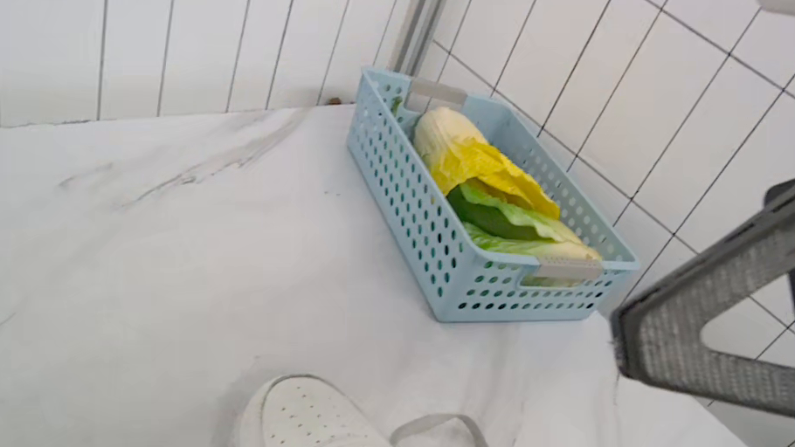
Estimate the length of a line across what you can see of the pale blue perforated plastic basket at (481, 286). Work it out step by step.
Physical size ≈ 29.8 cm
Edge pixels: (360, 83), (567, 319)
Size in pixels = sqrt((567 - 360)^2 + (319 - 83)^2) = 314 px
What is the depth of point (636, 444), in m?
0.494
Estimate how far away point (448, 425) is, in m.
0.421
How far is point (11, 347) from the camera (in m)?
0.325
